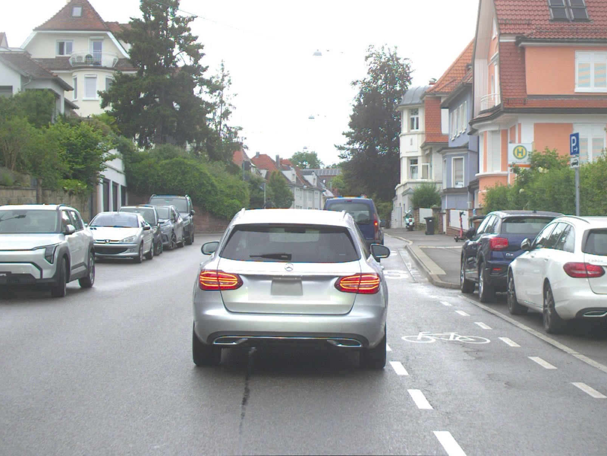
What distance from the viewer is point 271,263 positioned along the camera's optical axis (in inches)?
425

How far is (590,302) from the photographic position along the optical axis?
1494 centimetres

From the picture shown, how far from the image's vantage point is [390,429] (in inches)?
349

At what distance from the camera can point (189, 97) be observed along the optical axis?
73102mm

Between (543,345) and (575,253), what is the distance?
1.54m

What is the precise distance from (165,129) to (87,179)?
88.6 feet

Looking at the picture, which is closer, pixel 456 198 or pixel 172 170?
pixel 172 170

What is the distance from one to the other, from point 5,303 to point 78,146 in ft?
108

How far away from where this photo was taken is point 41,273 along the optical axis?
21633mm

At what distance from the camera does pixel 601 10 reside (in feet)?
185

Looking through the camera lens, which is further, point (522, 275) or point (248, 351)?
point (522, 275)

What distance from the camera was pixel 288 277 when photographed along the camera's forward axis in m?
10.8

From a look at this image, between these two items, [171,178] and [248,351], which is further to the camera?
[171,178]

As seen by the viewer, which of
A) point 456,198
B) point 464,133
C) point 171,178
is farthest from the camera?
point 464,133

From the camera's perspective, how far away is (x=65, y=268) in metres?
21.8

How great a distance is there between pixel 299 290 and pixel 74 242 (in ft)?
32.3

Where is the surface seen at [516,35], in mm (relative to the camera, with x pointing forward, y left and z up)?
(55173, -9043, 8110)

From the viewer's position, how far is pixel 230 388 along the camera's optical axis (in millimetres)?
10648

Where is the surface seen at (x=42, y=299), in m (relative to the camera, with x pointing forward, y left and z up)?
(21.32, 4.27, -1.16)

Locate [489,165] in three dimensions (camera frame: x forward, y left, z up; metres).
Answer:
(69.56, -9.97, 3.32)

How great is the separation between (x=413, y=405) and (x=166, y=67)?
214ft

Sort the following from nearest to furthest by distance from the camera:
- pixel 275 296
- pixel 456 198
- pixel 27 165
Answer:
pixel 275 296
pixel 27 165
pixel 456 198

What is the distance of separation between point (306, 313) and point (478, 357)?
3184 mm
